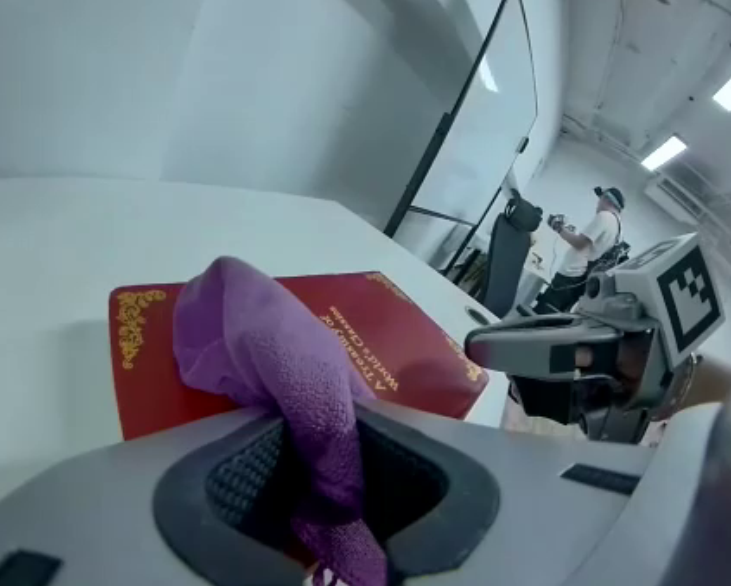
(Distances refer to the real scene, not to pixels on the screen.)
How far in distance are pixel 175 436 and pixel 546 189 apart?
5.49m

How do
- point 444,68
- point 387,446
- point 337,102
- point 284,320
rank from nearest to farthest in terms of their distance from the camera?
1. point 387,446
2. point 284,320
3. point 337,102
4. point 444,68

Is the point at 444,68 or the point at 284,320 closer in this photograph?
the point at 284,320

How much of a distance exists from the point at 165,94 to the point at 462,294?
0.69 metres

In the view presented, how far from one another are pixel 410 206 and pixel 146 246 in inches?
30.51

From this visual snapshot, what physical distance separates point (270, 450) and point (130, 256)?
0.853 ft

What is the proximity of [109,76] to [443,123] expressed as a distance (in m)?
0.83

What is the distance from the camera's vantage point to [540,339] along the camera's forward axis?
16.4 centimetres

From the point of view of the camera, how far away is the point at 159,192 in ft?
1.05

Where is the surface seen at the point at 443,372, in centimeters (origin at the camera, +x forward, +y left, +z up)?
(22.1, -6.7, -6.7)

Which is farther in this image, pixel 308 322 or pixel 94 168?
pixel 94 168

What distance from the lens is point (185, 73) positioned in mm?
357

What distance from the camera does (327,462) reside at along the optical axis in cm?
8.2

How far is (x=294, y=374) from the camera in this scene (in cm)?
8.9

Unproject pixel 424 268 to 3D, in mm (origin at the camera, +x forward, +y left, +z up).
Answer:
(622, -140, 56)

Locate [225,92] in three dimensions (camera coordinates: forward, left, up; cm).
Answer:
(45.2, 31.1, 47.5)

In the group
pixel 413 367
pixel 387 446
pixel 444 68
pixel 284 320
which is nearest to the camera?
pixel 387 446

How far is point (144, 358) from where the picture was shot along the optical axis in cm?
9.8

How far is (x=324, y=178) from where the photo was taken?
35.03 inches

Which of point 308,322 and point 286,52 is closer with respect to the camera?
point 308,322

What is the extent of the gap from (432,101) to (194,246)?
4.156ft

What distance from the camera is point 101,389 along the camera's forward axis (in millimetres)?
109

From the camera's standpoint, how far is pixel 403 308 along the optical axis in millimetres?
273
